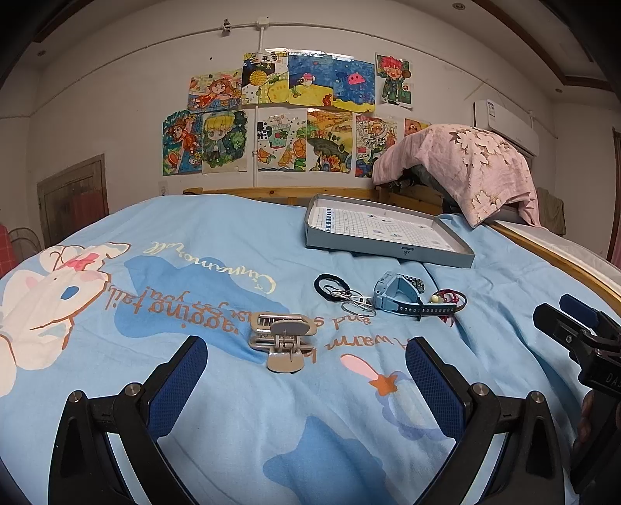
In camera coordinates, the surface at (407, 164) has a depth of 0.87 m.
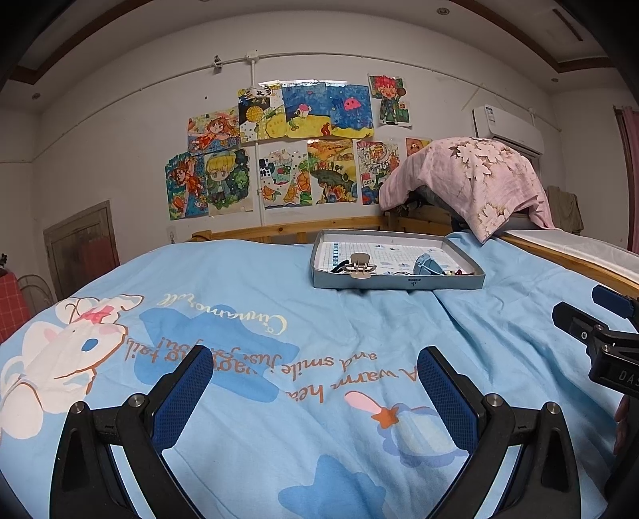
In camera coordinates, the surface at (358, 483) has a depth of 0.12 m.
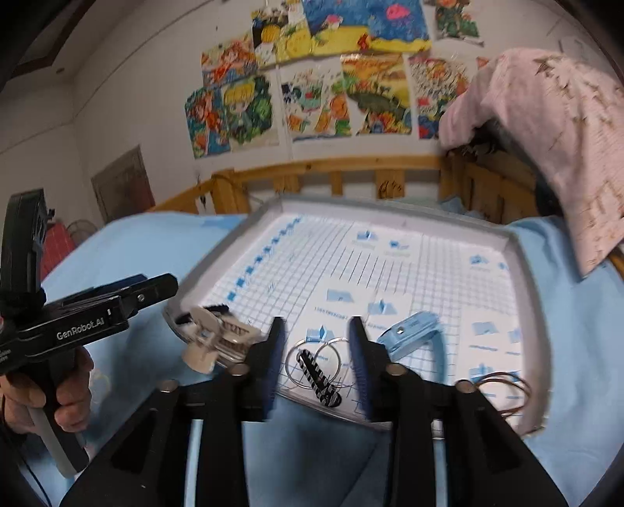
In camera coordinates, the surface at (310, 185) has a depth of 1.02 m.
